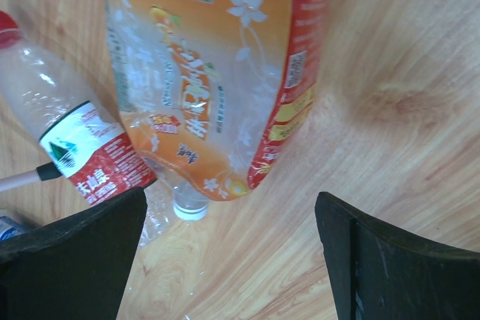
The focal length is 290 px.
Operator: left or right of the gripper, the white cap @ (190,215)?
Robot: left
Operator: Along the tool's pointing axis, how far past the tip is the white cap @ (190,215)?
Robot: 1.2 inches
